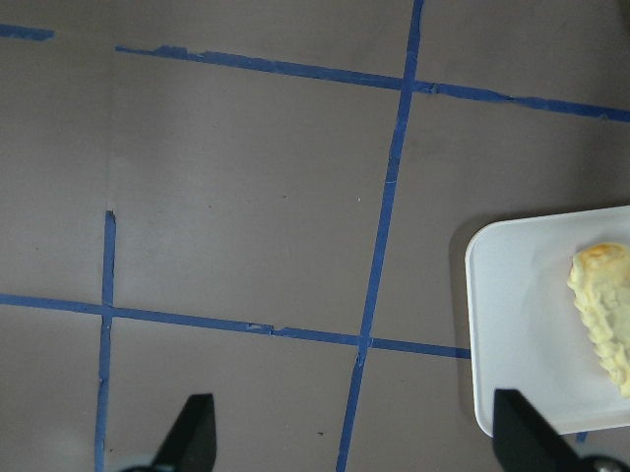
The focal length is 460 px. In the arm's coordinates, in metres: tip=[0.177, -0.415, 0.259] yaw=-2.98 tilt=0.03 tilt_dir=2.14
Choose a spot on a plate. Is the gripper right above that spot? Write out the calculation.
Plate: at (530, 344)
Where the gripper would land: (327, 259)
Error right in the picture ≈ 0.192 m
Error up in the picture ≈ -0.089 m
Picture right, in the arm's axes = (cos(yaw), sin(yaw)) = (cos(-2.98), sin(-2.98)) = (-0.987, -0.161)
Picture up, in the arm's axes = (-sin(yaw), cos(yaw)) = (0.161, -0.987)
Move = error right × picture right + error up × picture up = 0.192 × (-0.987, -0.161) + (-0.089) × (0.161, -0.987) = (-0.204, 0.057) m
Goal = tip + move = (0.177, -0.415) + (-0.204, 0.057) = (-0.027, -0.358) m
Length of the move = √((-0.204)² + 0.057²) = 0.212 m
Lined up (within 0.02 m)? 0.212 ≥ 0.02, so no
